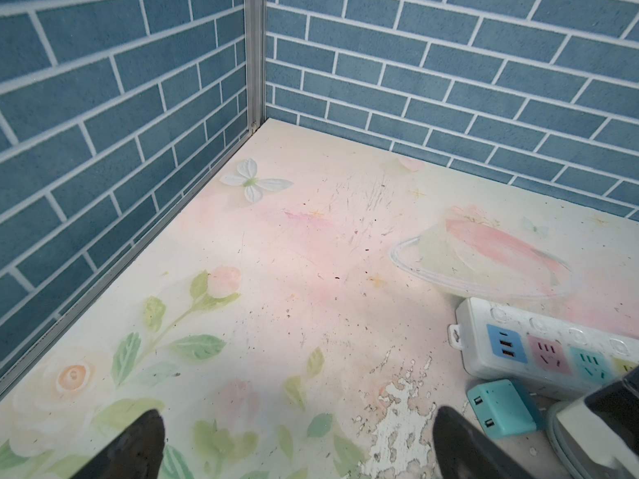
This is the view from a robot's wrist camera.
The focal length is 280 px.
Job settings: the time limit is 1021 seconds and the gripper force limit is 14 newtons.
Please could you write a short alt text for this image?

A white power strip and a small teal object on a worn floral surface beside blue brick-patterned walls.

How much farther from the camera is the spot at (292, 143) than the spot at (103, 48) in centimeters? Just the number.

28.4

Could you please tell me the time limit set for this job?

The time limit is 1021 seconds.

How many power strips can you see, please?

There is one power strip.

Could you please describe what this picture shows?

A floral-patterned surface with a worn patch sits in a corner between blue brick-patterned walls, with a white power strip, a small teal block-like object and a partly visible white and black object on the right, and dark gripper tips at the bottom edge.

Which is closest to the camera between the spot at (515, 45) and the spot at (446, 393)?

spot at (446, 393)

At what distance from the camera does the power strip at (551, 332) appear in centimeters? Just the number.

31.7

